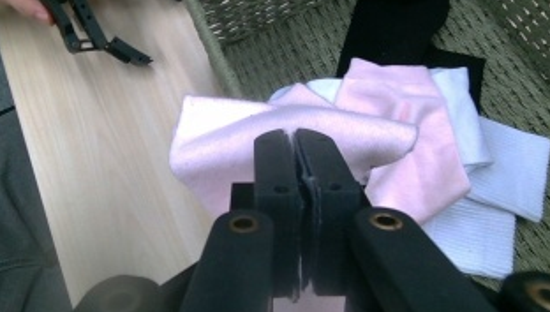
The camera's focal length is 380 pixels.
**Question:** Checking: how far is the black garment at (399, 14) from my camera right now (inches)?
**Answer:** 13.4

**Question:** how about the point at (386, 217), is it farther than 4 inches from the camera
True or false?
**Answer:** false

**Question:** Depth estimate for the point at (131, 104), please. Report lengths in inches.
**Answer:** 14.2

**Question:** The point at (478, 118) and the point at (13, 43): which is further from the camera?
**Answer:** point at (13, 43)

**Question:** How far is the point at (29, 97) from where the picture was taken (inches)?
**Answer:** 14.6

**Question:** Can you tell how far the point at (64, 300) is from the camera (inches)?
**Answer:** 16.6

